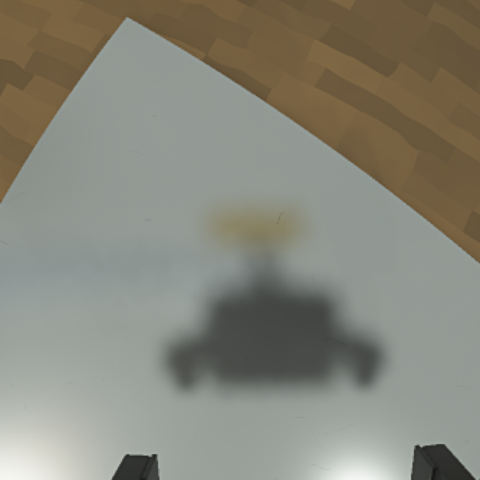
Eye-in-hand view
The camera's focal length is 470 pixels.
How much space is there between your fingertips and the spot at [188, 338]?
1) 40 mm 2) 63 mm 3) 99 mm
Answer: 2) 63 mm
